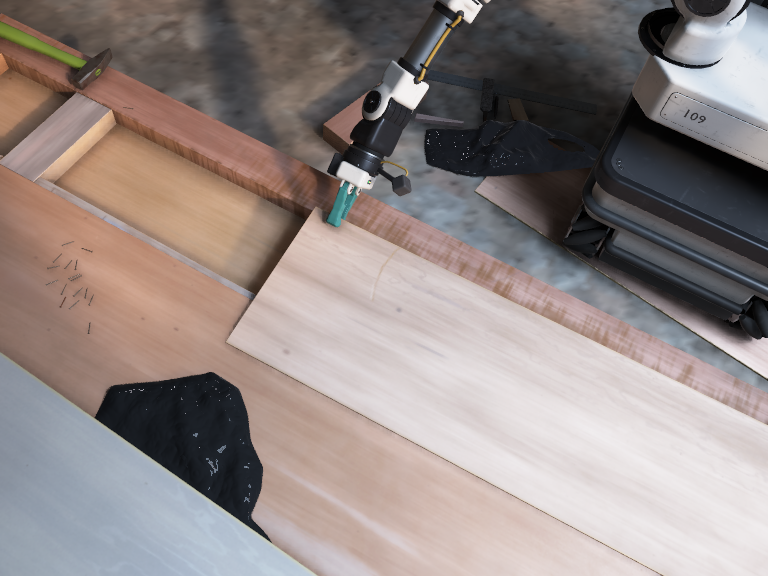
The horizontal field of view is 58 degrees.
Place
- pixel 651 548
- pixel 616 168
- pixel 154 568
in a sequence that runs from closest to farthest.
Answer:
pixel 154 568, pixel 651 548, pixel 616 168

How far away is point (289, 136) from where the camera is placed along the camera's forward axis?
1.39 metres

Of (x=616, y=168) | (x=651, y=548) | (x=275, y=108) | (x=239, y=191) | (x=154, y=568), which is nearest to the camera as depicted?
(x=154, y=568)

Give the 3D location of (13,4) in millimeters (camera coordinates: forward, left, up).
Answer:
(1500, 799, 612)

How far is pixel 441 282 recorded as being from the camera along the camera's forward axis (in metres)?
1.11

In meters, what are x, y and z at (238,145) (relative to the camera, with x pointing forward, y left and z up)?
(1.256, 0.263, 0.257)

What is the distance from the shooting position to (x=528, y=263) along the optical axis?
4.222 feet

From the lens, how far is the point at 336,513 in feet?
3.10

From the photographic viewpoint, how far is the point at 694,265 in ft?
3.77

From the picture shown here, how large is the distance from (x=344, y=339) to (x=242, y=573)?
357 mm

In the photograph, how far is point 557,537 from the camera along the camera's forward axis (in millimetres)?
956

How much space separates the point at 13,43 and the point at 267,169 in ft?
1.88

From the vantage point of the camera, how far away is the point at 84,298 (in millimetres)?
1071

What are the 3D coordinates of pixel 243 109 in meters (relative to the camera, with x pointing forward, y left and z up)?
(1.411, 0.285, 0.362)

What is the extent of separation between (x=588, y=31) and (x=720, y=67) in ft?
2.28

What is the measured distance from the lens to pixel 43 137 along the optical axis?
1.22 meters

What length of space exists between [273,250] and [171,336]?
239 millimetres

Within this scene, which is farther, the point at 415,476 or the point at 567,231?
the point at 567,231

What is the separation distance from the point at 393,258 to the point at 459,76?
0.58 meters

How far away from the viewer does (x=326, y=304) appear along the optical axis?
108.7 centimetres

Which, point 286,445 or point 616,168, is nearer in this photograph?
point 286,445

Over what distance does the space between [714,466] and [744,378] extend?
0.879 feet

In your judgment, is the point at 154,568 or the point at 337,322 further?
the point at 337,322
